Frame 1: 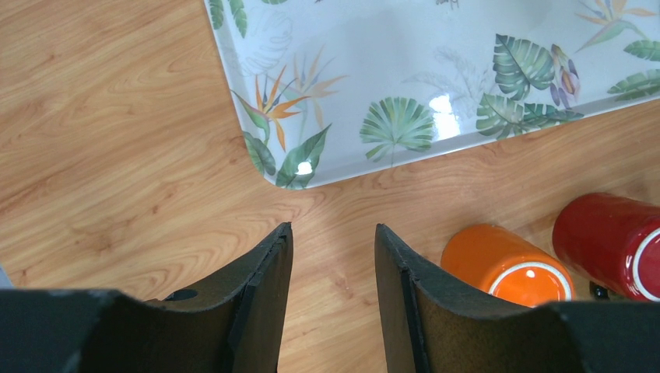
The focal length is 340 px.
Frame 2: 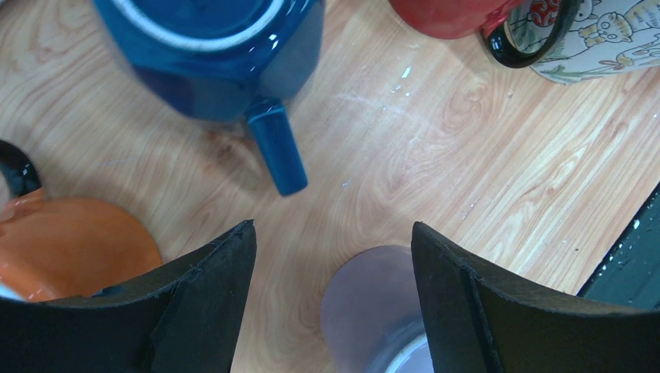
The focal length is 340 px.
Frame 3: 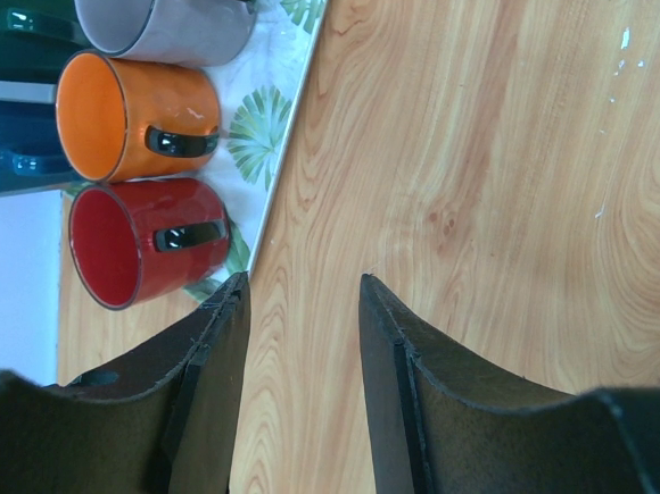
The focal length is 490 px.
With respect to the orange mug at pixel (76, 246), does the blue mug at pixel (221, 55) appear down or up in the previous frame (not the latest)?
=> up
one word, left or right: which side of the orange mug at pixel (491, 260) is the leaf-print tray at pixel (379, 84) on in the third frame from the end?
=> left
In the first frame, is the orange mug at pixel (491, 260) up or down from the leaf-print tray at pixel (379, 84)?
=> down
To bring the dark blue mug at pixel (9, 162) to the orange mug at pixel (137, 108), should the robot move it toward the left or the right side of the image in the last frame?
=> right
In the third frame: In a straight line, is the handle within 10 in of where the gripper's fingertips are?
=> yes
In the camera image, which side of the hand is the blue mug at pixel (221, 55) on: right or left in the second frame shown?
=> left
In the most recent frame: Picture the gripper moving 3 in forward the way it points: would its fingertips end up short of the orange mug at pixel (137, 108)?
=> yes
